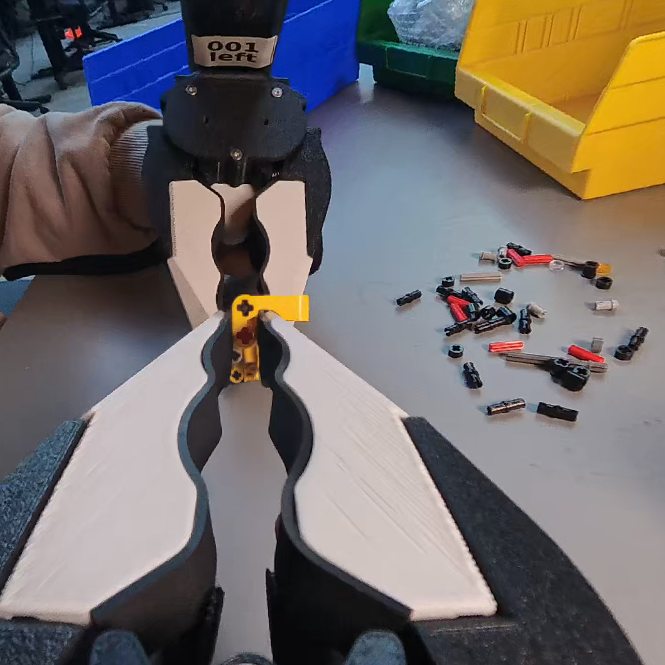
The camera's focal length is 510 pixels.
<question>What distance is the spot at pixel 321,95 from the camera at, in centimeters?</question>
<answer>63.6 centimeters or so.</answer>
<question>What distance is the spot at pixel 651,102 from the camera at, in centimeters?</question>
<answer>About 35.5 centimeters from the camera.</answer>
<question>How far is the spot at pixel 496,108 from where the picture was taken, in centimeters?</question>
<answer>I'd estimate 45.3 centimeters.</answer>
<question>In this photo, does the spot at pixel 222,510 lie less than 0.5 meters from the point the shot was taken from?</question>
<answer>yes</answer>
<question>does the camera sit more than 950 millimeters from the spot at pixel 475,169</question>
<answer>no</answer>
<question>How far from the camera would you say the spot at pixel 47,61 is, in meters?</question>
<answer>Estimated at 4.561 meters.</answer>
